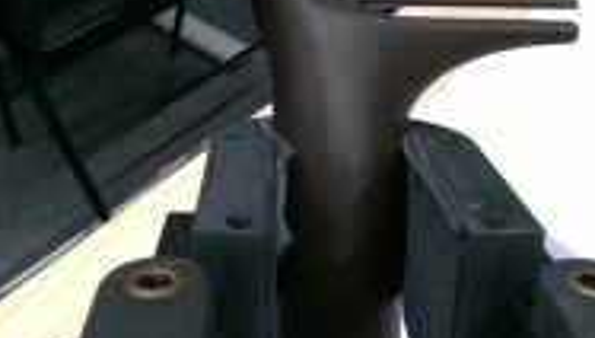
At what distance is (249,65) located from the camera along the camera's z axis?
1.57 m

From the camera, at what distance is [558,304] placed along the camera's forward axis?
0.232 ft

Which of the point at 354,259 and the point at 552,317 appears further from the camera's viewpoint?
the point at 354,259

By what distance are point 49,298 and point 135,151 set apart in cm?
106.7

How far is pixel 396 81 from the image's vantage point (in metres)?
0.10

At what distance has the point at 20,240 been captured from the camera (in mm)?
1284

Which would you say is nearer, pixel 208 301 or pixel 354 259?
pixel 208 301

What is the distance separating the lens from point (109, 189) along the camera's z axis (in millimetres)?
1334

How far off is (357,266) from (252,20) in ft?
5.42

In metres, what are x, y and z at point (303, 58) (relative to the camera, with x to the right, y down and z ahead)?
(0.001, -0.016, 0.100)

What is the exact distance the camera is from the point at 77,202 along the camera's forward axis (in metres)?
1.34

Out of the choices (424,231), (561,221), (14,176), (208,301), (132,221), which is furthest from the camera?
(14,176)

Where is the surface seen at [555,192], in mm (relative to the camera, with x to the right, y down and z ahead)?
(128, 12, 345)

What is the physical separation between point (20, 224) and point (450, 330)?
1352 millimetres

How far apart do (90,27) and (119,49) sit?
0.68 metres

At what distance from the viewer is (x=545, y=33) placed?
0.332 feet

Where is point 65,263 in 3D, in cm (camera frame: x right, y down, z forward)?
(-12.9, 5.2, 38.0)

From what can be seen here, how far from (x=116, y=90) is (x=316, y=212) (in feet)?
5.01

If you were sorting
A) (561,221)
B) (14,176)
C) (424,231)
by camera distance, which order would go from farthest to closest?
(14,176) → (561,221) → (424,231)

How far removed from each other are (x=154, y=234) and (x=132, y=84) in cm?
124.5

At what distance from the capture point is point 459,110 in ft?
1.30

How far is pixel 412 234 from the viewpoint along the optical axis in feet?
0.32

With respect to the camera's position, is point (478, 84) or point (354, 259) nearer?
point (354, 259)
